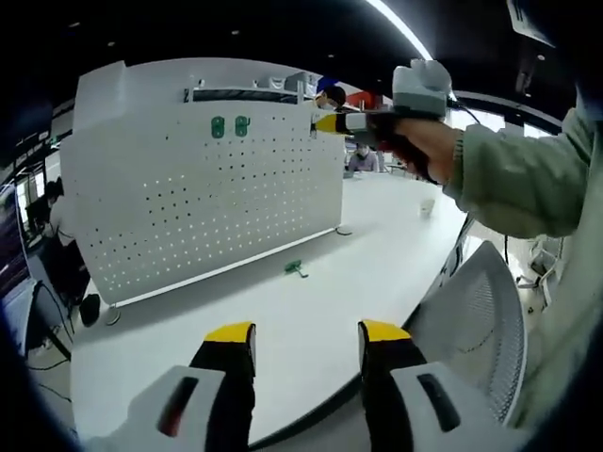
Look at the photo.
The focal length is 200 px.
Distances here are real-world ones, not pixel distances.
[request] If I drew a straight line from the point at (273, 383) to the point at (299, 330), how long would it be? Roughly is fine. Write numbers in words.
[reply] Ten centimetres
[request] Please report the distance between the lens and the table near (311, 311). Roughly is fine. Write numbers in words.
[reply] Thirty-three centimetres
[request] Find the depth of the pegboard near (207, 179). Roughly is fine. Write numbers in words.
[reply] Thirty-five centimetres
